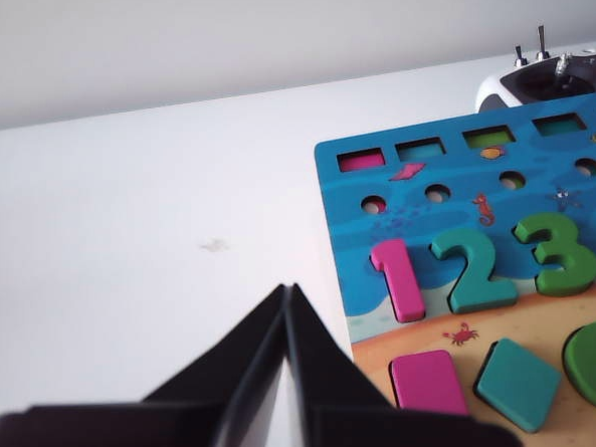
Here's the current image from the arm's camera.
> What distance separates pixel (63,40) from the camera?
Estimated at 46.9cm.
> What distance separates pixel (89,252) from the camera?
Estimated at 31.2cm.
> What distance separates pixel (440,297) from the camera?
Estimated at 19.5cm.
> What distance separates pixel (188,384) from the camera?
Estimated at 7.1cm.
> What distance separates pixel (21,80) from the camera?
Estimated at 48.9cm.
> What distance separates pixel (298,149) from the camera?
Estimated at 38.8cm.
